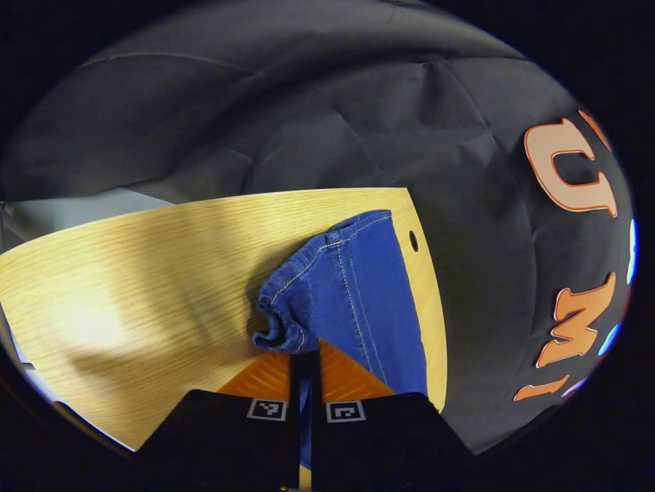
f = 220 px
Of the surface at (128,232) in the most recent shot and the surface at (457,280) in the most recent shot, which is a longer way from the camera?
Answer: The surface at (457,280) in the most recent shot.
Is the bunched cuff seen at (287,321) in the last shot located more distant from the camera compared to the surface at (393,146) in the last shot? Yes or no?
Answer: No.
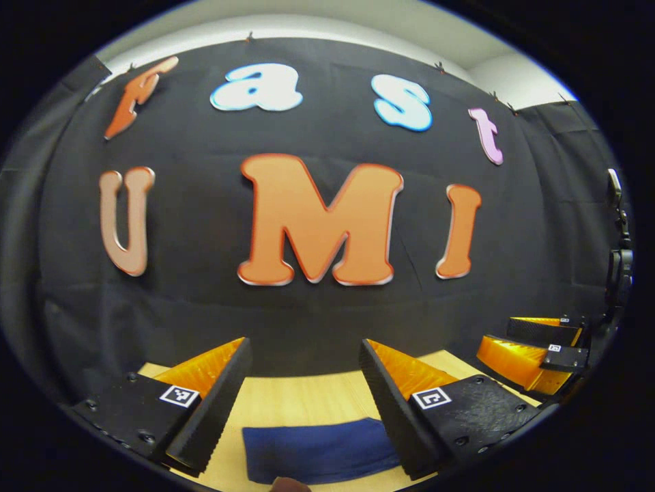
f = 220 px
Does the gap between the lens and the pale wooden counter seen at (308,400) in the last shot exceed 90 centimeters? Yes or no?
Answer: No.
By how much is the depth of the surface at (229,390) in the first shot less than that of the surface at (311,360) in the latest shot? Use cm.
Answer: 46.8 centimeters.
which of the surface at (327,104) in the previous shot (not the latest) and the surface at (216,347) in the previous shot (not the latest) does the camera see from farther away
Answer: The surface at (327,104) in the previous shot (not the latest).
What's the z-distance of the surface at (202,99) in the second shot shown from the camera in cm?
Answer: 34.8 centimeters.
